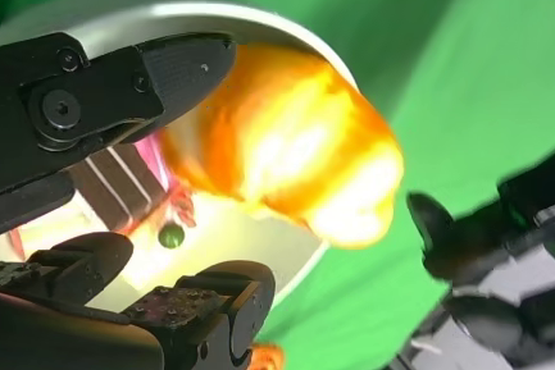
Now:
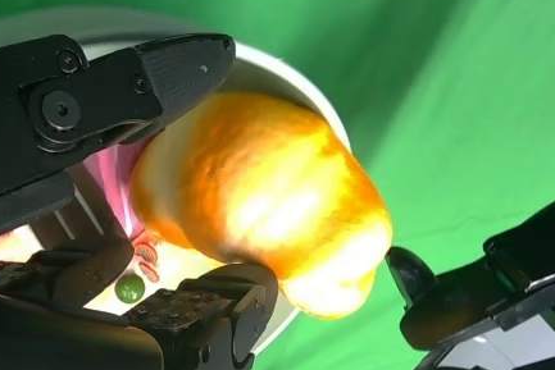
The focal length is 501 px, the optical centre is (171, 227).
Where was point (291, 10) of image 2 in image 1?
out of view
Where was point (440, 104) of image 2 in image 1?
[450, 63]
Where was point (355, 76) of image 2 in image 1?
[371, 37]
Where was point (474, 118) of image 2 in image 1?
[482, 76]
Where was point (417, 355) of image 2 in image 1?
[424, 308]
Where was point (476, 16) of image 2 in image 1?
out of view
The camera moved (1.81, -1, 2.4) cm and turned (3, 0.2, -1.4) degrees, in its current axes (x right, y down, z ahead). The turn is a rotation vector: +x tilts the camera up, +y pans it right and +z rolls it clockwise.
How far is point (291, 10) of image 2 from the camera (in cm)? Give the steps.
Match in image 1: out of view, so can't triangulate
Estimated depth: about 24.3 cm
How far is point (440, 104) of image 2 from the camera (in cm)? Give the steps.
Match in image 1: (450, 63)
Lens distortion: small
Corrected for the turn = (450, 63) rotated by (-3, -0.2, 1.4) degrees = (447, 99)
Parallax in x = 447 - 440 = 7 px, too small to triangulate
Estimated depth: about 33.1 cm
